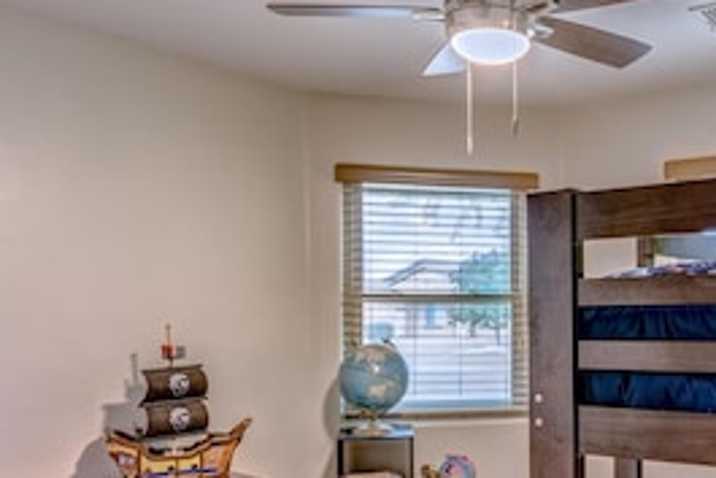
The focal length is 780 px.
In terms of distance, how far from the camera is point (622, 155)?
3675 millimetres

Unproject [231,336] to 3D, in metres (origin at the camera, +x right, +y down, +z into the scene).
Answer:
(-0.52, 0.44, 3.60)

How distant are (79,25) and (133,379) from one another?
4.35ft

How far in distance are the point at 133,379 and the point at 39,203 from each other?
2.39ft

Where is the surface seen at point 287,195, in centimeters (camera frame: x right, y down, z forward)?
(-29, -19, 388)

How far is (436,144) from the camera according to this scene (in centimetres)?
393

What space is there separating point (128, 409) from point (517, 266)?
73.0 inches

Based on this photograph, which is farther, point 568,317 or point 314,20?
point 314,20

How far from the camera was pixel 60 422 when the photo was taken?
10.3ft

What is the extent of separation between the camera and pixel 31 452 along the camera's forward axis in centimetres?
304

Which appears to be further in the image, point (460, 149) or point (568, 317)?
point (460, 149)

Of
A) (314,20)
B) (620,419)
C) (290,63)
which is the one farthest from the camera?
(290,63)

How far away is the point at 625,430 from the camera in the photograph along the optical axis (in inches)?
47.1

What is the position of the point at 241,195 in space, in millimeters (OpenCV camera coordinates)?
(-473, -173, 3728)

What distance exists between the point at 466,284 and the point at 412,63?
1.13 meters

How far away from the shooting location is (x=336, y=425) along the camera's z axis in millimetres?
3846

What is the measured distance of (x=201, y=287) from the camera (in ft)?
11.6

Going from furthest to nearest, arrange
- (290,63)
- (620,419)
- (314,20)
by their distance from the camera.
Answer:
(290,63) > (314,20) > (620,419)

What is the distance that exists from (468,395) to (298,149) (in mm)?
1441

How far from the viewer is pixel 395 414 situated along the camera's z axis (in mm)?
3842

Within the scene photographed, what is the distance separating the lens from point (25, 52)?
125 inches

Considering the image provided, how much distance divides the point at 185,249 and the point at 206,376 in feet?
1.75

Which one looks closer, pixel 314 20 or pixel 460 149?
pixel 314 20
